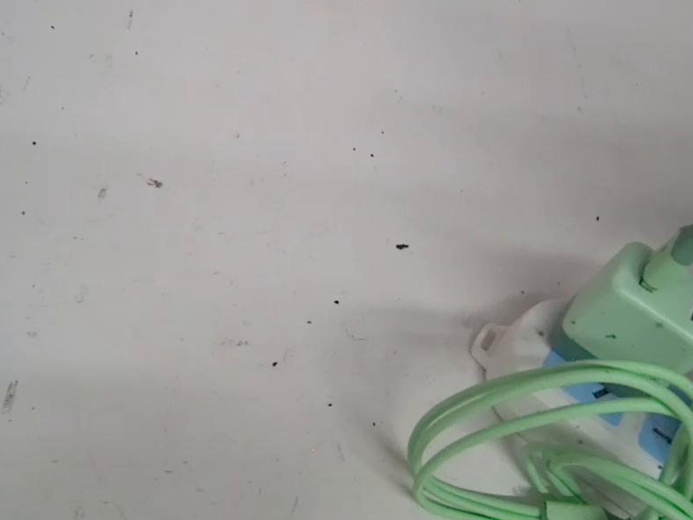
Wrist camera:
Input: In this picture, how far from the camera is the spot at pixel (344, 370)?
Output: 25 centimetres
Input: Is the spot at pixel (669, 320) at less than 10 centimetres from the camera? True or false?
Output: False
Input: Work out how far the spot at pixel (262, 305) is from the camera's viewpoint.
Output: 26 centimetres
